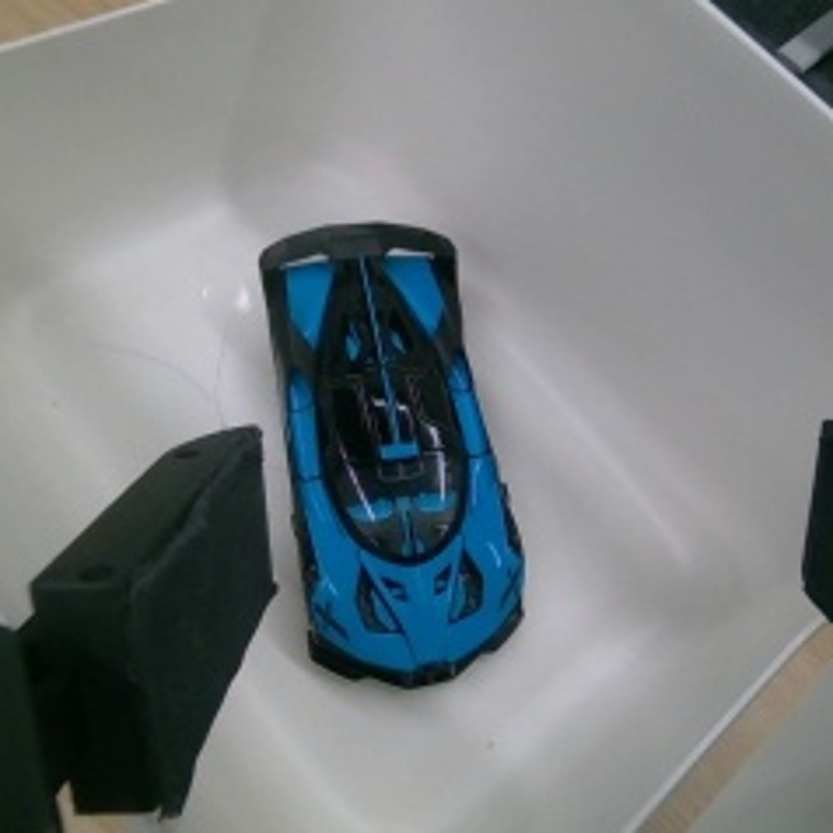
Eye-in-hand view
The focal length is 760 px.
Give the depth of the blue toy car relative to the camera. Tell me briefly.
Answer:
It's 0.229 m away.
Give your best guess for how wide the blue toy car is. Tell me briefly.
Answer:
Around 0.062 m across.
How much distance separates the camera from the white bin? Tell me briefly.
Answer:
0.251 m.
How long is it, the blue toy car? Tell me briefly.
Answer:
0.153 m, roughly.
